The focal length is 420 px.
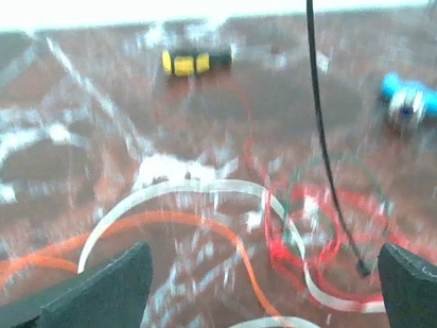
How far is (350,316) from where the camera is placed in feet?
0.85

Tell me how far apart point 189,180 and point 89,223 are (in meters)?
0.09

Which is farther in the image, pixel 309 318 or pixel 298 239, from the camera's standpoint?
pixel 298 239

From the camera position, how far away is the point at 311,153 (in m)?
0.39

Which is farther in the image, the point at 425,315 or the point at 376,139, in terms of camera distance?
the point at 376,139

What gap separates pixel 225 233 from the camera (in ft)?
1.02

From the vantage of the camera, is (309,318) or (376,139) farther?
(376,139)

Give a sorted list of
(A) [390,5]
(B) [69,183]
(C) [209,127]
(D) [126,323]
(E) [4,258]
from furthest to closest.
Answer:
(A) [390,5]
(C) [209,127]
(B) [69,183]
(E) [4,258]
(D) [126,323]

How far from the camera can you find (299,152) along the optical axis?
1.280 ft

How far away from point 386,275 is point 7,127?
36.0 cm

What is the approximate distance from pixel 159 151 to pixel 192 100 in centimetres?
9.0

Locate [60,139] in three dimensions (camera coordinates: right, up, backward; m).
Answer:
(-0.135, 0.020, -0.380)

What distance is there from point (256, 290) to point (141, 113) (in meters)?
0.22

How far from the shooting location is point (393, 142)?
0.41 meters

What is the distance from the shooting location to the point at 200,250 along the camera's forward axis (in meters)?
0.30

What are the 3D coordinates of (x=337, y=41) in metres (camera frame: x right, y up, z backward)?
(0.171, 0.173, -0.591)

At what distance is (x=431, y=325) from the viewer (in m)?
0.09

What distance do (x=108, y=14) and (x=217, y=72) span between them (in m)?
0.18

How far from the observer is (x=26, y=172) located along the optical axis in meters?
0.35

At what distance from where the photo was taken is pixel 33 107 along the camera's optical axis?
41.2 cm

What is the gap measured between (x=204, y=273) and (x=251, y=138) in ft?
0.53

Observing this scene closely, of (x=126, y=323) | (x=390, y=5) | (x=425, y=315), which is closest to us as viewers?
(x=425, y=315)

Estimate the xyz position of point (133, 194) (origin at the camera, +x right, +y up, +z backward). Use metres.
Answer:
(-0.066, -0.025, -0.334)
